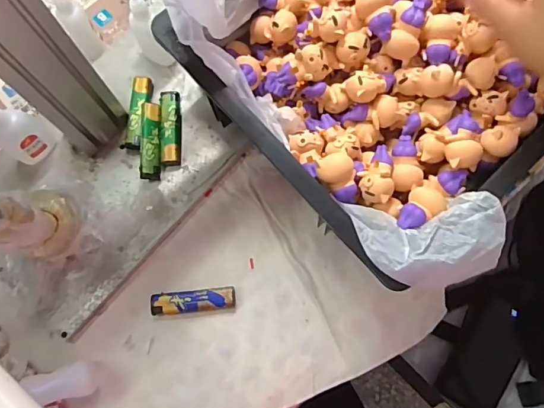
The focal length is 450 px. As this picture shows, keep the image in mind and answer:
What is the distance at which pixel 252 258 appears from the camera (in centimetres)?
44.0

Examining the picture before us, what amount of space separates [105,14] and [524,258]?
64.2 centimetres

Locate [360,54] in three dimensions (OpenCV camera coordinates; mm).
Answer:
(77, -129, 396)

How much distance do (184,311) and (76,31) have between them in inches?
12.28

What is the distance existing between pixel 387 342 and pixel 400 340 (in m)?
0.013

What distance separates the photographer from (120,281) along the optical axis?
435 millimetres

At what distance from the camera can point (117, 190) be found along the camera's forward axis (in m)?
0.456

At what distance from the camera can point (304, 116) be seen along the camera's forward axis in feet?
1.354

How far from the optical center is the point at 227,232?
0.451 m

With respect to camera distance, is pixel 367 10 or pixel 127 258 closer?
pixel 367 10

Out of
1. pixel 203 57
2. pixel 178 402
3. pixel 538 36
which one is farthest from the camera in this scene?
pixel 178 402

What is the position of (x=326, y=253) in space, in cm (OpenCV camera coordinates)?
(5.3, 4.9, 44.0)

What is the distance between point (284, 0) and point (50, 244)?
314mm

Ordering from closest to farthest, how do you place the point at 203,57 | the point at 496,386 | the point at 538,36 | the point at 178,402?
the point at 538,36 < the point at 203,57 < the point at 178,402 < the point at 496,386

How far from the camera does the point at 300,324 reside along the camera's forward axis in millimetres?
417

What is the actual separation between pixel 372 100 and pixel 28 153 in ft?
1.119

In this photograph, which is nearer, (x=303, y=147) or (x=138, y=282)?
(x=303, y=147)

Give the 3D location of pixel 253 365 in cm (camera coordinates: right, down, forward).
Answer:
(-1.7, 14.9, 41.2)

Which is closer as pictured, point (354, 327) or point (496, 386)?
point (354, 327)

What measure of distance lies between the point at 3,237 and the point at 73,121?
129mm

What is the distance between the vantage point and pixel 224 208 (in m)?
0.458

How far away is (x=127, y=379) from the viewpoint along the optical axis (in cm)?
41.2

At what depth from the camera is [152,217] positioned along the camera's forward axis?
448 millimetres
